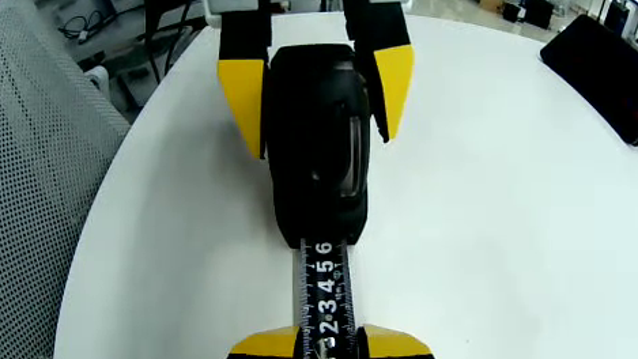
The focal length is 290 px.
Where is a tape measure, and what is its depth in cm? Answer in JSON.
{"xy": [328, 328], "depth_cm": 11.6}
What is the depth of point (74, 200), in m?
0.17
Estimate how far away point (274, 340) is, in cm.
8.8
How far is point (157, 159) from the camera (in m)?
0.20
